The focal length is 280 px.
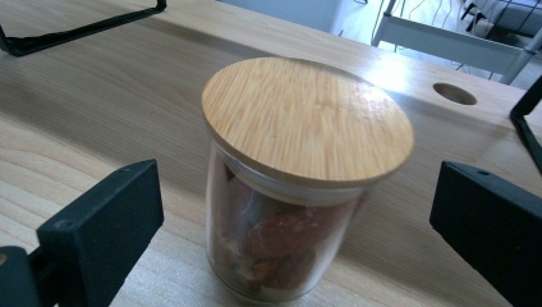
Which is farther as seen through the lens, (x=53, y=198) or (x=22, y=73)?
(x=22, y=73)

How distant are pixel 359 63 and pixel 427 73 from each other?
0.10m

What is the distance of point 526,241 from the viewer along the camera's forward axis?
0.203ft

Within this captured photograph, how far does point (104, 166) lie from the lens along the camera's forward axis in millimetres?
164

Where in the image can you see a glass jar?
[306,120]

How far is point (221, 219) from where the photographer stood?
4.21 inches

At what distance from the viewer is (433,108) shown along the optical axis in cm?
29.5

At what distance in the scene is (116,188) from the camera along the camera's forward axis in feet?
0.23

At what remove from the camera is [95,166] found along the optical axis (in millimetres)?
163

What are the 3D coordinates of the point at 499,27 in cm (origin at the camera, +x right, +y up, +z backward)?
(230.2, 127.7, -277.1)

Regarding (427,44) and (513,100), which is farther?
(427,44)

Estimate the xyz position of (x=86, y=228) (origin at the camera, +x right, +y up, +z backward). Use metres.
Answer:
(-0.039, -0.016, -0.058)

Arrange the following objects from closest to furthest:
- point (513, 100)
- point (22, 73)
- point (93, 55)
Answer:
point (22, 73)
point (93, 55)
point (513, 100)

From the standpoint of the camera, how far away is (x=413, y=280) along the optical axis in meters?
0.15

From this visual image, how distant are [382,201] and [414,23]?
170.4 cm

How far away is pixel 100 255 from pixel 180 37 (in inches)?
12.11

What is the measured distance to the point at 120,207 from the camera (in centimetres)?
6.9

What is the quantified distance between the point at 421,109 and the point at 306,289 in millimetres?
238
